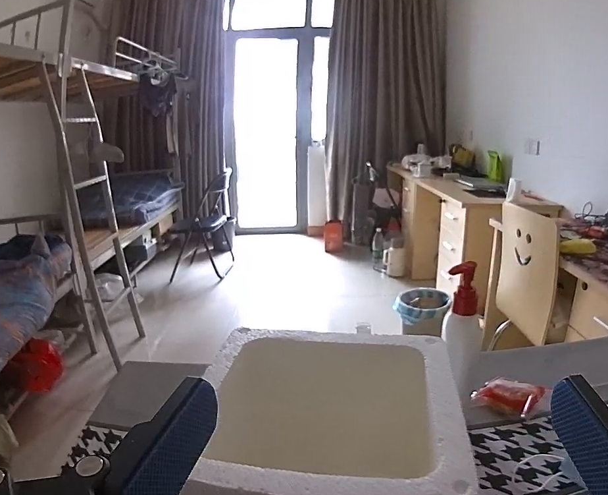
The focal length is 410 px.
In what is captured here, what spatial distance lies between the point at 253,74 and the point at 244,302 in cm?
232.9

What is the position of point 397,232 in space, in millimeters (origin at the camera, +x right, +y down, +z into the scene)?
(715, -117, 3048)

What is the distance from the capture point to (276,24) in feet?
11.842

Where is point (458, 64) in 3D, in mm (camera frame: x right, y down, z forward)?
(1298, -1646, 3145)

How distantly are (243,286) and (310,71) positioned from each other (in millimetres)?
2211

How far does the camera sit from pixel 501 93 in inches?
94.53

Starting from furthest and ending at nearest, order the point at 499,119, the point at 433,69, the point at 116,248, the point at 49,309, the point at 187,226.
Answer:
the point at 433,69
the point at 187,226
the point at 499,119
the point at 116,248
the point at 49,309

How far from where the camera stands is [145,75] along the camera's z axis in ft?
8.498

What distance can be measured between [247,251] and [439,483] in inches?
137.33

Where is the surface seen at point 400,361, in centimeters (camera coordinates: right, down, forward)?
(7.5, 9.1, 30.9)

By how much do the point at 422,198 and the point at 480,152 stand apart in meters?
0.725

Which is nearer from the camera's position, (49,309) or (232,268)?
(49,309)

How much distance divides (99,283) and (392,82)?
9.800 feet

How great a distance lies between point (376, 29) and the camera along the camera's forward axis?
3.408 metres

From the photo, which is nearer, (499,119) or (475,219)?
(475,219)

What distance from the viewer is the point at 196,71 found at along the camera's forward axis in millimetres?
3522

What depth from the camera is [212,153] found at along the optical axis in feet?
12.222

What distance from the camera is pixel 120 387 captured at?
1.713ft

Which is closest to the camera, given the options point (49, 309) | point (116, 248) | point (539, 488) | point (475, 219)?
point (539, 488)

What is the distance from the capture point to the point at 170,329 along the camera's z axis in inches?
88.65

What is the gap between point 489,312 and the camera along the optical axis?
1536 millimetres

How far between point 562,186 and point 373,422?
6.475ft

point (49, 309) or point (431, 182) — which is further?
point (431, 182)
